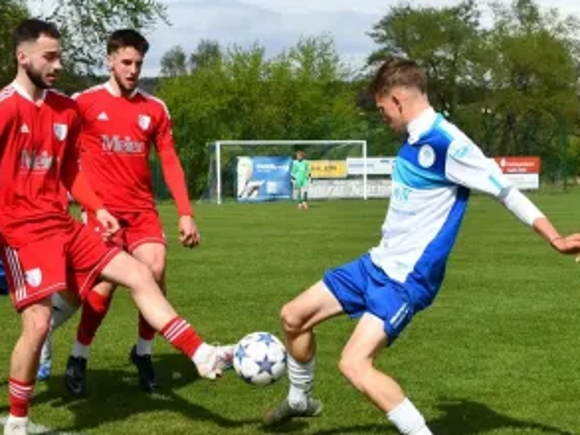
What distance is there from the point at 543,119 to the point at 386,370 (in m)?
47.7

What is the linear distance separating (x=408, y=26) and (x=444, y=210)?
248 ft

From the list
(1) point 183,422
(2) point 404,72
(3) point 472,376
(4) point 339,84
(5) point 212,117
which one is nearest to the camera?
(2) point 404,72

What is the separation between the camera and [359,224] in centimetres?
2914

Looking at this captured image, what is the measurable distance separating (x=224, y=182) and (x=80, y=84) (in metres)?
7.56

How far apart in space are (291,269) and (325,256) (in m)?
2.56

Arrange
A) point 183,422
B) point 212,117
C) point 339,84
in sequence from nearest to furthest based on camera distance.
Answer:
point 183,422, point 212,117, point 339,84

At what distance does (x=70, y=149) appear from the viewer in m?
6.69

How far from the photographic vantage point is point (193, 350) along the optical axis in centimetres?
599

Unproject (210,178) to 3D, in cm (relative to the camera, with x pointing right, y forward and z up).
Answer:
(-324, 4734, 158)

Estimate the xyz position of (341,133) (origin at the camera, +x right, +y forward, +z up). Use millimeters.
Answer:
(2303, 51681, 3756)

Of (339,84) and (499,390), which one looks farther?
(339,84)

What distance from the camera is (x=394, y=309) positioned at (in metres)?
5.57

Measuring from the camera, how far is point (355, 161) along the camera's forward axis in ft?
157

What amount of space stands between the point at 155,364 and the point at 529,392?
9.68ft

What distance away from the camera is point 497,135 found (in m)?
54.7

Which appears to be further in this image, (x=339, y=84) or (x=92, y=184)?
(x=339, y=84)

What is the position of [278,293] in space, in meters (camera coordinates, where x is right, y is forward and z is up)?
(-0.14, 13.29, -0.88)

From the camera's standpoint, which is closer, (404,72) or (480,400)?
(404,72)

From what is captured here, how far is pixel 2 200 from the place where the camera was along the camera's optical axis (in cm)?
636

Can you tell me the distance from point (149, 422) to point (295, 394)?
96cm

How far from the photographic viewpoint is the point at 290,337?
6140 millimetres

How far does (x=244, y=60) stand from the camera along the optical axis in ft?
226
